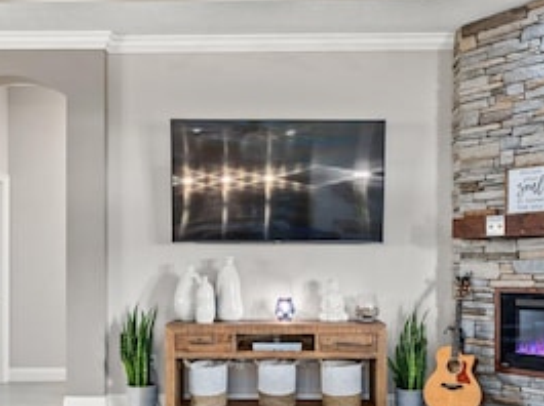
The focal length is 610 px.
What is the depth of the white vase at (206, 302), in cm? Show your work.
Opposite edges: (205, 276), (205, 324)
Physical span ≈ 36.3 cm
Span in pixels = 324 − 276 = 48 px
Depth = focal length × physical span / span in pixels = 610 × 36.3 / 48 = 461.3 cm
